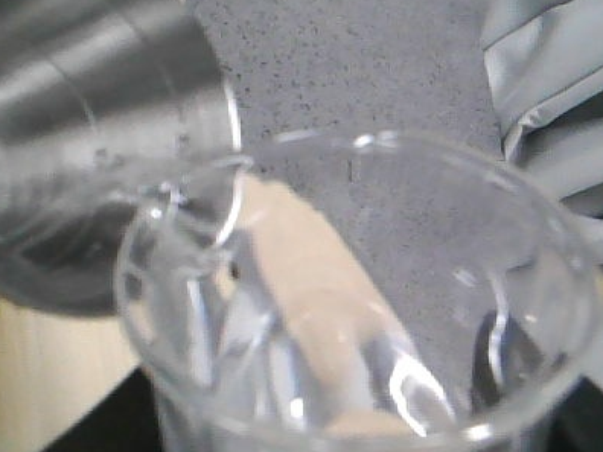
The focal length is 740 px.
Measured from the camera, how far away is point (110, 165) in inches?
4.20

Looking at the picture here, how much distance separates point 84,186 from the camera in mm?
104

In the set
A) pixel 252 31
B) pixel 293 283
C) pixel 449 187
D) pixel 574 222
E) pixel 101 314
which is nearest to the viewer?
pixel 101 314

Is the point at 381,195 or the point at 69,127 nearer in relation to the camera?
the point at 69,127

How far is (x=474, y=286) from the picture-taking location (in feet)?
0.529

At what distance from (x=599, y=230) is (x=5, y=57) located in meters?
0.461

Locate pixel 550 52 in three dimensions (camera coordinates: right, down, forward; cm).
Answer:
(17.4, -12.1, 50.5)

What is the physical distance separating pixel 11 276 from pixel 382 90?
1.119ft

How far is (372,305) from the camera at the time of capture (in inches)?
4.67

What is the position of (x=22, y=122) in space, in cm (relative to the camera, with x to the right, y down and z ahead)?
(-3.6, -1.4, 10.0)

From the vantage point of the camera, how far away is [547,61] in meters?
0.506

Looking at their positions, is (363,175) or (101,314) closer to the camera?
(101,314)

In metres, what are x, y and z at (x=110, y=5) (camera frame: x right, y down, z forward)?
(-0.025, -0.029, 0.098)

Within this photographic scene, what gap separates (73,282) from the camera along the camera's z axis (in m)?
0.092

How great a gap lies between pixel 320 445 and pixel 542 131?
0.469 m

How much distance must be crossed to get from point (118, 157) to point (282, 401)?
0.043 metres

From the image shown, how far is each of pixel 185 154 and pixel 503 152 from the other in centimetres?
45.8

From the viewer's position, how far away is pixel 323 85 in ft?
1.195

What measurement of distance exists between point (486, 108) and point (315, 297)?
0.438m

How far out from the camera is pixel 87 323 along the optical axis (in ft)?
0.718

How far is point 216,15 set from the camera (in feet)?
1.016

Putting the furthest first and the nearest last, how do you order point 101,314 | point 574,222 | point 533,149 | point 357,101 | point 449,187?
point 533,149
point 574,222
point 357,101
point 449,187
point 101,314

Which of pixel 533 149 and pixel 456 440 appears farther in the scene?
pixel 533 149
